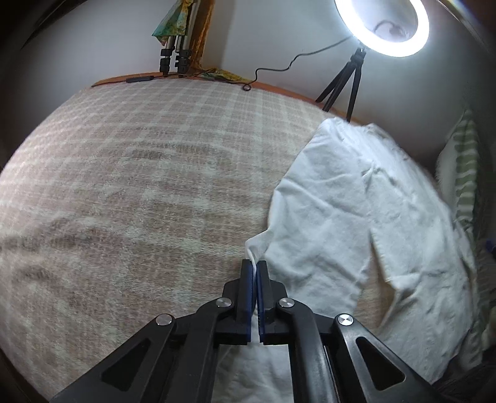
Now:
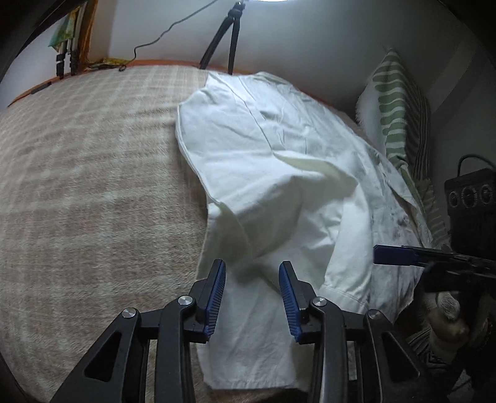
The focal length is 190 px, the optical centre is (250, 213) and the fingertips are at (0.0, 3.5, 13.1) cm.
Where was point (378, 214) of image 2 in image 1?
[453, 280]
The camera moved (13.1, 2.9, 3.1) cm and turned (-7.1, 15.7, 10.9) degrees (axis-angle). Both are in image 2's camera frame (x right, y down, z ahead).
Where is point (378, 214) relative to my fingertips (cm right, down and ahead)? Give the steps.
Match in image 1: (453, 280)
Lens distortion: too large to triangulate
Depth by eye: about 26.3 cm
Right of the camera: about 21.2 cm
Down from the camera: about 0.0 cm
From the fingertips = (right, down, depth) - fingertips = (21.2, 0.0, 26.3) - (0.0, 3.5, 13.1) = (21.2, -3.5, 13.2) cm
Would the fingertips close on that exact spot? no
